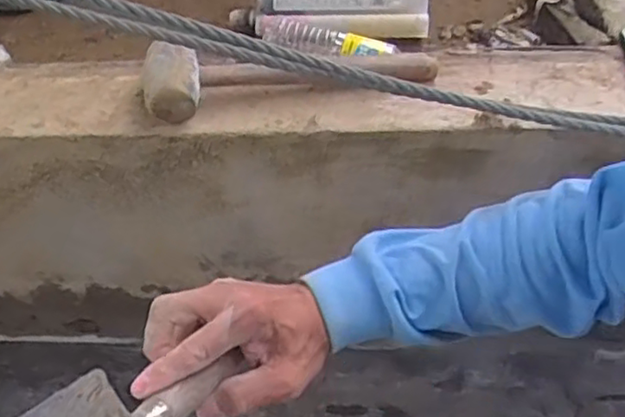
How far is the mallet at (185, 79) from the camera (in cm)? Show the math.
Opposite edges: (142, 66), (433, 79)
Physical size: about 33.2 cm
Size in pixels = sqrt((433 - 142)^2 + (79 - 66)^2) = 291 px
Focal length: about 660 px
Distance from the camera = focal length * physical size / size in pixels = 660 * 33.2 / 291 = 75.3 cm
